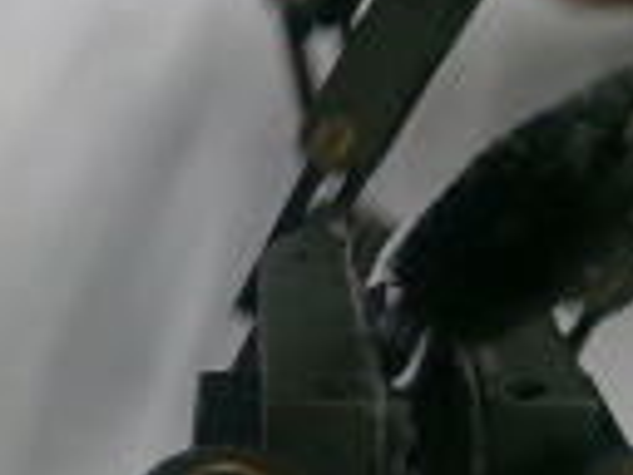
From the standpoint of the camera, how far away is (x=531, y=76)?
30.4 cm

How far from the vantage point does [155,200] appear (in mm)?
246

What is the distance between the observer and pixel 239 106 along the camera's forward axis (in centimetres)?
26.8

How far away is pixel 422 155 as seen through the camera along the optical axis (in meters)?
0.28

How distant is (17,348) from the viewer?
0.711 feet

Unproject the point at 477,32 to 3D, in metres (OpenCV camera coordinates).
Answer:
(0.045, -0.058, 0.308)

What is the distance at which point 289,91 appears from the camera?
27.6 cm

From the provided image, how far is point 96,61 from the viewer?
10.33 inches

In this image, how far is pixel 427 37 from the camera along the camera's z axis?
146mm

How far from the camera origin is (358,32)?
0.485ft
